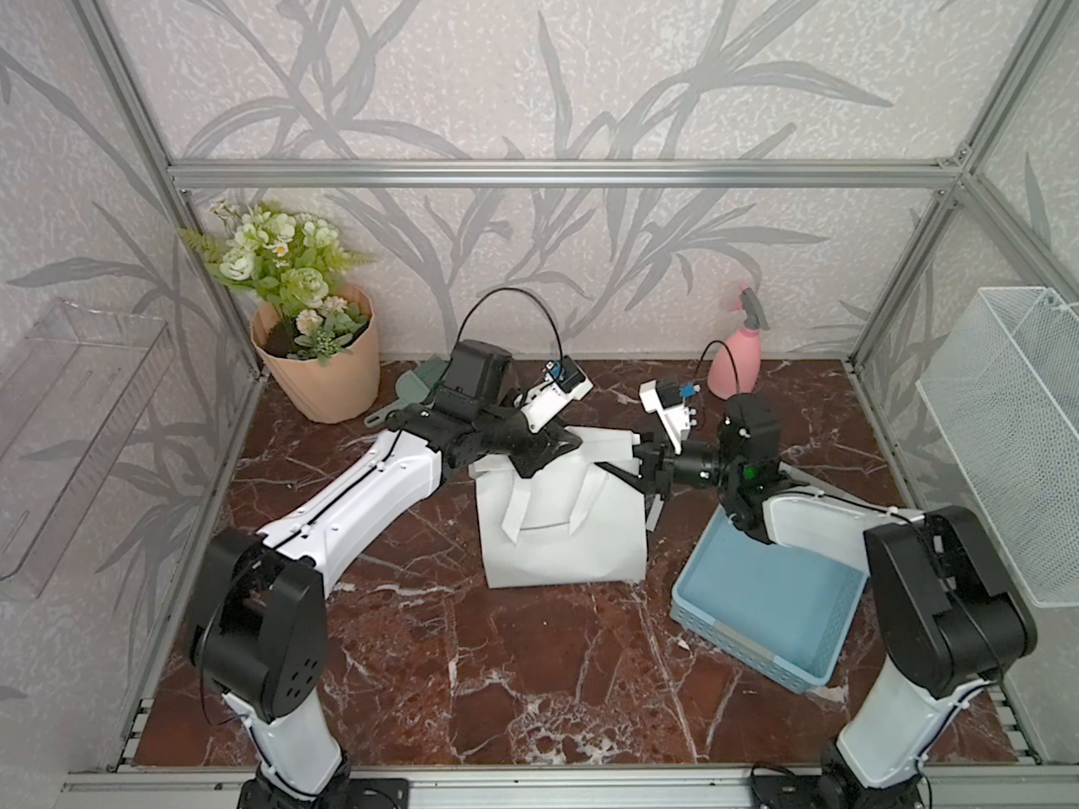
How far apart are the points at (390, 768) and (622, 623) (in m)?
0.357
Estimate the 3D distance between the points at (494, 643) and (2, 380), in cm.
65.9
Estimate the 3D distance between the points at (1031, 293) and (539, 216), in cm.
68.5
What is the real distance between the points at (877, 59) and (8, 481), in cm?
119.3
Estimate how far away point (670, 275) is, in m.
1.140
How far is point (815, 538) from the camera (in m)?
0.634
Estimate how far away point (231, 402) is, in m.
1.208
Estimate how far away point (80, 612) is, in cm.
80.9
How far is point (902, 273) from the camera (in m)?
1.098
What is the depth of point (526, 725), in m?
0.815
